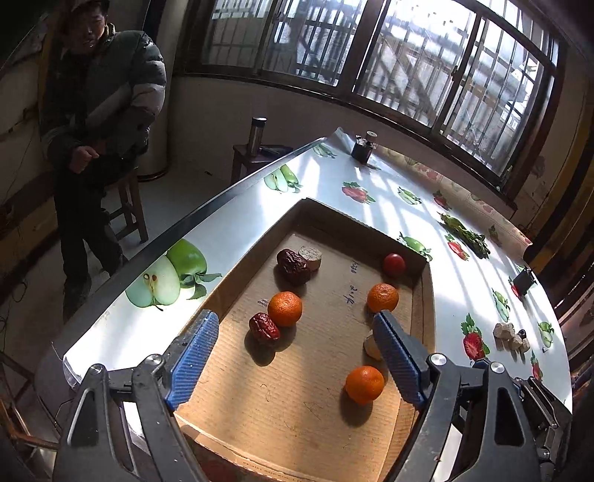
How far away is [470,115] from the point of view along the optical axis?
0.906 m

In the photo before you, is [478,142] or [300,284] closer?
[300,284]

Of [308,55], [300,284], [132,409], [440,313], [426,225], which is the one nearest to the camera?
[132,409]

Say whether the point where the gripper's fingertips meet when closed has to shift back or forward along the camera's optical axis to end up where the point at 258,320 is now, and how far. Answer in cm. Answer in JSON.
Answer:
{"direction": "forward", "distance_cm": 5.1}

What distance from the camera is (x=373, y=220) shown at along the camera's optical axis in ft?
1.286

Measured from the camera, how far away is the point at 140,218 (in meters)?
1.006

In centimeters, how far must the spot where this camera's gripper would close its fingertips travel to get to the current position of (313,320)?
9.4

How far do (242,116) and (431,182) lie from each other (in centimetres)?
126.4

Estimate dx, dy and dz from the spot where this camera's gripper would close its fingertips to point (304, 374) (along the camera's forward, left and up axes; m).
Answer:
(0.044, -0.008, -0.071)

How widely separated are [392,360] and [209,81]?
5.950ft

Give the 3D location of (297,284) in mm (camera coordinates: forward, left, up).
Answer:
(241, -2, -37)

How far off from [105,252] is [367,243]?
906 millimetres

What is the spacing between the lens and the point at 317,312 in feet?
0.734

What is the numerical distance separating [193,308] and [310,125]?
133.5 cm

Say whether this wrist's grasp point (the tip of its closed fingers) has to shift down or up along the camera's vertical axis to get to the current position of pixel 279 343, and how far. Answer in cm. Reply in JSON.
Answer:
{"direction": "down", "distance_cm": 4.8}

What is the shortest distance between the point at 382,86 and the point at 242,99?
36.05 inches

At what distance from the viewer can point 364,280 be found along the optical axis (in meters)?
0.274

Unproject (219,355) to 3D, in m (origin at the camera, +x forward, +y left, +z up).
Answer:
(0.168, 0.064, -0.088)

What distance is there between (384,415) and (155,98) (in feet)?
3.198

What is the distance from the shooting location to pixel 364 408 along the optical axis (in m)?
0.159

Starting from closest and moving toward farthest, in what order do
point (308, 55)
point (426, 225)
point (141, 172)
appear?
point (426, 225)
point (308, 55)
point (141, 172)

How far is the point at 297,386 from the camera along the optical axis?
0.541 feet

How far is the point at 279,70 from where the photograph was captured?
1.211 metres

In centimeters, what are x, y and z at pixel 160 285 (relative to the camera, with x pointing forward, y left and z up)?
(18.3, 12.6, -3.3)

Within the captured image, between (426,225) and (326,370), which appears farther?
(426,225)

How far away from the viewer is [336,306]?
235 mm

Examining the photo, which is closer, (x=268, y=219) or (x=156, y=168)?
(x=268, y=219)
